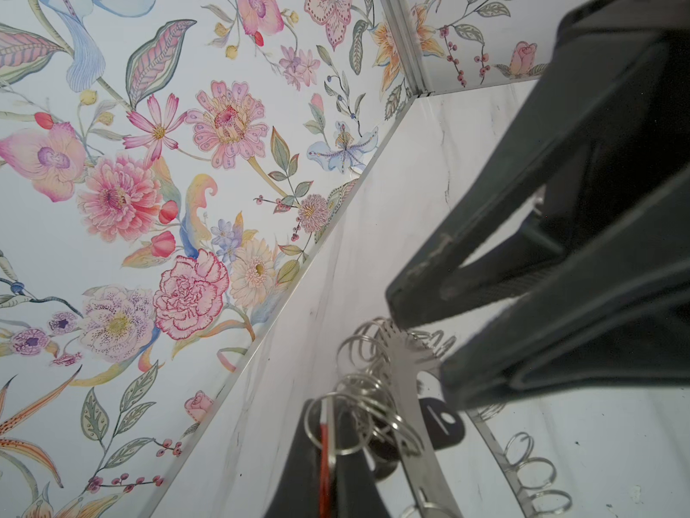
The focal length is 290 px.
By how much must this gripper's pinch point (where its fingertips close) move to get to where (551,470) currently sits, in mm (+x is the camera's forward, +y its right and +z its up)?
(216, 213, -149)

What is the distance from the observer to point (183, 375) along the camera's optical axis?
549 millimetres

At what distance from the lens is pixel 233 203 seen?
1.817 ft

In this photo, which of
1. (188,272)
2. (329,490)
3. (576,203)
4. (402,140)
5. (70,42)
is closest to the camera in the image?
(329,490)

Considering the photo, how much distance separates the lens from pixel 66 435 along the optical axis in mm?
434

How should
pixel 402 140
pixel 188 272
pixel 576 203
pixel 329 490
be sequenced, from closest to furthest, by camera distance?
pixel 329 490, pixel 576 203, pixel 188 272, pixel 402 140

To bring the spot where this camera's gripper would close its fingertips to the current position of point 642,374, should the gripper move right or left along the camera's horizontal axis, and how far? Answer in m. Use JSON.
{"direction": "right", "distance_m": 0.075}

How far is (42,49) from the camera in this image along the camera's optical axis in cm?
33.1

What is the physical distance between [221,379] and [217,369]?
0.082ft

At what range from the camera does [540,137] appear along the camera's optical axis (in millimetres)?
72

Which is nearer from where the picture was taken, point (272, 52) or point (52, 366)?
point (52, 366)

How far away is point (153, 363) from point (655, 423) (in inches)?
26.36

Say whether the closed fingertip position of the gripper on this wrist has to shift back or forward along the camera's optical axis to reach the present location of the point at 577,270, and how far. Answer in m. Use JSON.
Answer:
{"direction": "back", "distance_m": 0.038}

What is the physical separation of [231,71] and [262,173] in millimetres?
174

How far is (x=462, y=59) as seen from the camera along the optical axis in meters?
0.728

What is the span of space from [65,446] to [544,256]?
669mm

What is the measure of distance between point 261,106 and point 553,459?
2.117 feet

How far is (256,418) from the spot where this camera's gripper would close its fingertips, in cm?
48.7

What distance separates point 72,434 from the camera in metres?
0.438

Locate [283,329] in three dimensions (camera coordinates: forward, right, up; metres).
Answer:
(0.588, -0.128, -0.133)

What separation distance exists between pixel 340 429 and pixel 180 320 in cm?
54.4

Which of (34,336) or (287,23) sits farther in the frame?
(287,23)

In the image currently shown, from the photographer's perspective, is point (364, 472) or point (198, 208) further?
point (198, 208)

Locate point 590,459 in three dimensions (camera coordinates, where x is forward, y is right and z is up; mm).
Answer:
(302, 236, -181)

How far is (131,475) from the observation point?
1.691ft

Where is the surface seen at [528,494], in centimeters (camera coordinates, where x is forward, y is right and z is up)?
(30.9, 18.2, -22.0)

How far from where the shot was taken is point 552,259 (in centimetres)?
10.1
